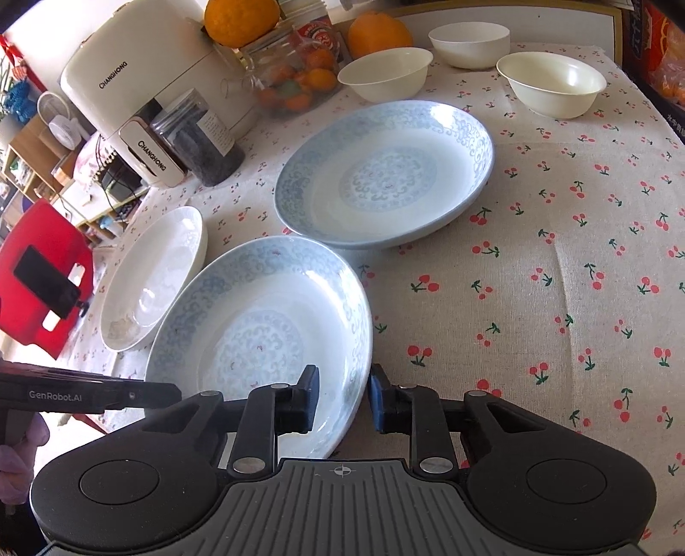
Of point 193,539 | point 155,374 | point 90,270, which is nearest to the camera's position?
point 193,539

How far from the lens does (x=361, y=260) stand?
8.38 inches

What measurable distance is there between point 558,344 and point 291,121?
37.7 centimetres

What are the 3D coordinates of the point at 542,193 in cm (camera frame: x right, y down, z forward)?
(13.9, -7.1, 18.5)

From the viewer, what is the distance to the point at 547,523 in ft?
0.11

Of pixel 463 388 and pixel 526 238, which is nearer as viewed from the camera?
pixel 463 388

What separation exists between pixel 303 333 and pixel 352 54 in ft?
1.35

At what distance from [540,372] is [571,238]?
0.297ft

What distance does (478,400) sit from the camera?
0.08 meters

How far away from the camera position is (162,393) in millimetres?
174

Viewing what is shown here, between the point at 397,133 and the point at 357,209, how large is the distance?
0.315ft

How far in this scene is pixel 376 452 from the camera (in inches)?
5.79

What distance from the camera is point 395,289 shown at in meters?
0.19

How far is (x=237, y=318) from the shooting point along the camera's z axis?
220 millimetres

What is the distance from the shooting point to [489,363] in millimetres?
148

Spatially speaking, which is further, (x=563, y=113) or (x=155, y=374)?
(x=563, y=113)

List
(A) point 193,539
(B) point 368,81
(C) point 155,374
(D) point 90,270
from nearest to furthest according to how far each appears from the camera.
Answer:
1. (A) point 193,539
2. (C) point 155,374
3. (B) point 368,81
4. (D) point 90,270

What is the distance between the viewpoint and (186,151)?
316 mm

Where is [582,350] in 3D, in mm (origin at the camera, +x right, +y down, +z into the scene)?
(123, 28, 130)

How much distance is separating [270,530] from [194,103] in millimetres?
381

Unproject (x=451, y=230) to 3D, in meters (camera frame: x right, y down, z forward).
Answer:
(0.071, -0.043, 0.198)

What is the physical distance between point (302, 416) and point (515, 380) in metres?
0.11

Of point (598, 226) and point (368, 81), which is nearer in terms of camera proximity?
point (598, 226)
